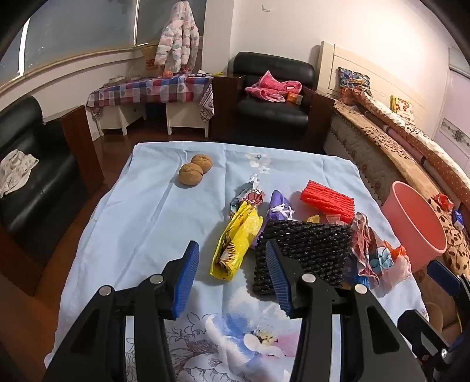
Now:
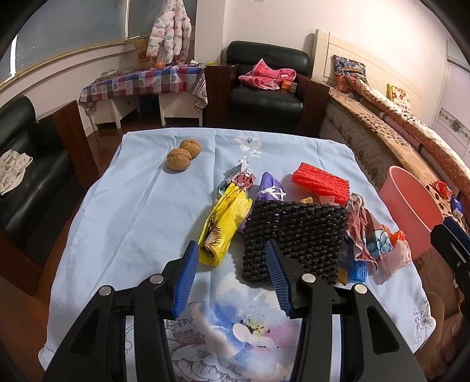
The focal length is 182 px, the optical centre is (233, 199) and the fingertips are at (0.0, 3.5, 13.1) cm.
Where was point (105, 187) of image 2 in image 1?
[117, 198]
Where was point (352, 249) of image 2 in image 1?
[356, 265]
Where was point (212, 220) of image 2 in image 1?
[226, 237]
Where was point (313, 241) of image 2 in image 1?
[320, 258]
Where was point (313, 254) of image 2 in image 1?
[320, 270]
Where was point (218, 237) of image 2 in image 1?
[232, 254]
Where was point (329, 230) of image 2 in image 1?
[336, 248]
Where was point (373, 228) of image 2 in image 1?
[376, 245]
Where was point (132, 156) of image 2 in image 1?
[143, 168]
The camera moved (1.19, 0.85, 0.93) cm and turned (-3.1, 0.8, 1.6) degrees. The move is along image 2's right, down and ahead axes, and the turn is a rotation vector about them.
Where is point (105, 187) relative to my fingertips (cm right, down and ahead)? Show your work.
Same point in image 1: (117, 198)
Lens distortion: too large to triangulate
Estimated depth ≈ 21.5 cm
Right of the camera ≈ -18.5 cm
Down from the camera ≈ -1.8 cm
Offset = (right, down, depth) − fingertips = (-18.5, -1.8, 21.5) − (0.0, 3.5, 13.1) = (-18.5, -5.3, 8.4) cm
Would closing now pinch that exact spot? no
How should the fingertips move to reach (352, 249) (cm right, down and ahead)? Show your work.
Same point in image 1: (356, 265)
Lens distortion: too large to triangulate
Estimated depth ≈ 15.4 cm
Right of the camera ≈ 12.4 cm
Down from the camera ≈ 5.2 cm
Offset = (right, down, depth) − fingertips = (12.4, 5.2, 15.4) − (0.0, 3.5, 13.1) = (12.4, 1.7, 2.3) cm
Would closing now pinch that exact spot? no
